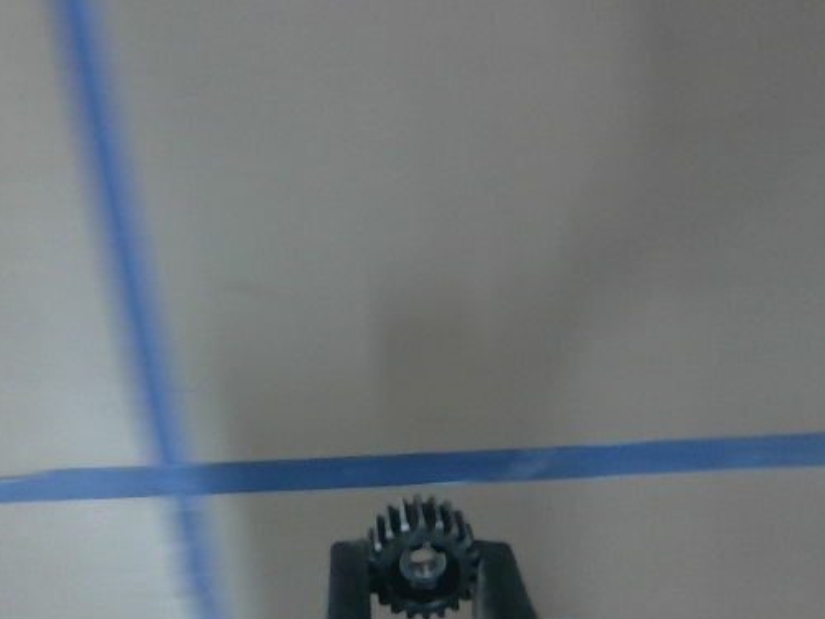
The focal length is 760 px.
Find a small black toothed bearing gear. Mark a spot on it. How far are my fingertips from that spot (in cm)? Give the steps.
Where the fingertips would meet: pixel (420, 589), depth ≈ 16.0 cm
Small black toothed bearing gear: pixel (424, 547), depth ≈ 14.5 cm
Forward = object depth - fingertip depth = 14.5 - 16.0 = -1.5 cm
Right of the fingertips ≈ 0.0 cm
Down from the fingertips ≈ -1.3 cm
Straight-line distance = sqrt(forward^2 + right^2 + down^2) = sqrt((-1.5)^2 + 0.0^2 + (-1.3)^2) = 2.0 cm
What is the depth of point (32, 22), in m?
0.208
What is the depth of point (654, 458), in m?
0.221
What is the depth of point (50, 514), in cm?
24.0
